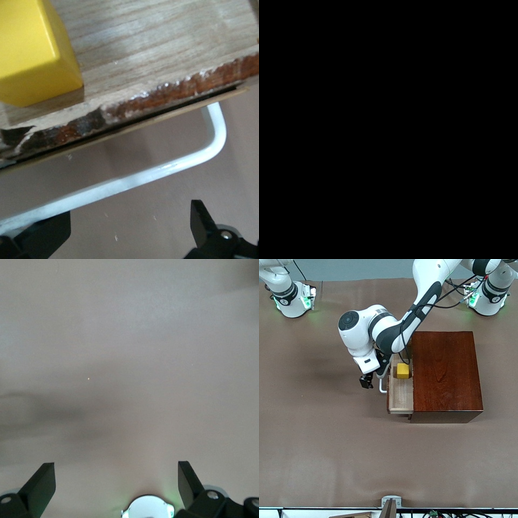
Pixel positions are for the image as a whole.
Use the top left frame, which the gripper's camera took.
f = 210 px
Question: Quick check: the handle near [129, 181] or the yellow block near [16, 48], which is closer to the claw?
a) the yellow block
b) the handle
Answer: b

